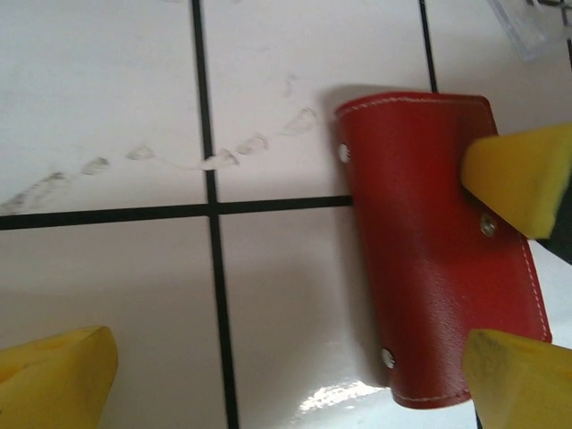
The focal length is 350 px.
Question: From where this photo was taken, how far away is the closed red card holder at <429, 259>?
a. 6 centimetres
b. 12 centimetres
Answer: b.

Question: For this photo, is the spot at pixel <49, 167> or the spot at pixel <49, 371> closer to the camera?
a. the spot at pixel <49, 167>
b. the spot at pixel <49, 371>
Answer: b.

Question: Say the depth of the spot at pixel <248, 225>.
a. 6 centimetres
b. 23 centimetres
c. 12 centimetres
Answer: c.

